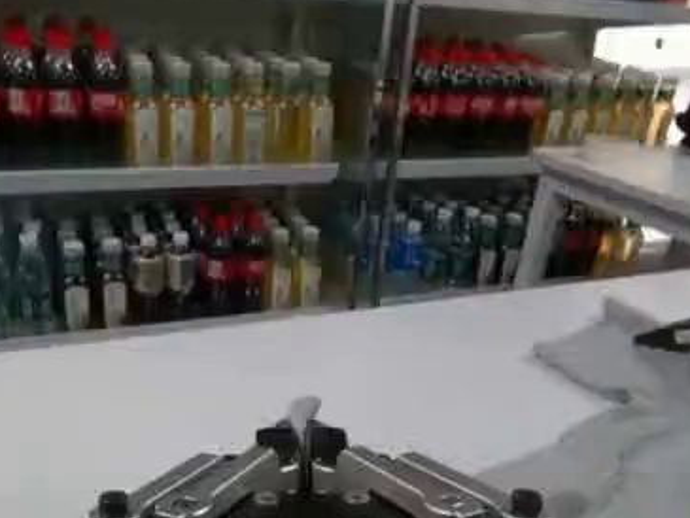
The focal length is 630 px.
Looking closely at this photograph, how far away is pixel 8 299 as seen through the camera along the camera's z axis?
3.619 ft

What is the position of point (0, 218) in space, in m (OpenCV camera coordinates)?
(-0.688, -0.083, 1.171)

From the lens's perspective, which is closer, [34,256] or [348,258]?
[34,256]

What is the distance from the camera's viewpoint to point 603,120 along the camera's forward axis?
1644mm

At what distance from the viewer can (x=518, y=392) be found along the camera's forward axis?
45.7cm

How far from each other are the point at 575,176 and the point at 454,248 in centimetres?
34.6

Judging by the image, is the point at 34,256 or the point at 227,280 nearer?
the point at 34,256

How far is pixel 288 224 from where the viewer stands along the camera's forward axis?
56.57 inches

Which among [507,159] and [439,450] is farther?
[507,159]

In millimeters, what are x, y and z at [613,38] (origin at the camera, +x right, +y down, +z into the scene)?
(788, -655, 2002)

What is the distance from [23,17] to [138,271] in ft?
1.921

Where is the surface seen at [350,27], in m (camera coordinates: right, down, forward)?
(0.006, -0.453, 1.253)

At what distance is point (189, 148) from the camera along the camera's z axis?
1.182 m

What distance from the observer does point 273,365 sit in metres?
0.445

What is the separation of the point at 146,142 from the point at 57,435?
2.896 feet

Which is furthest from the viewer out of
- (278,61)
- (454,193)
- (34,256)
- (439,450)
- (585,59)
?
(585,59)

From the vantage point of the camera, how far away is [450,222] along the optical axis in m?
1.523

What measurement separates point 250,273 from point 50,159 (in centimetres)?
46.0

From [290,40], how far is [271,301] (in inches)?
25.77

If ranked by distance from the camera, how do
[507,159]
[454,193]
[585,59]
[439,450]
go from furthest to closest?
[585,59] > [454,193] > [507,159] > [439,450]

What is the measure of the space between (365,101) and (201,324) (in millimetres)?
553

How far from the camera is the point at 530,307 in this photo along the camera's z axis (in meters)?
0.596

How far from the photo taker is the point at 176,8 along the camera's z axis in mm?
1393
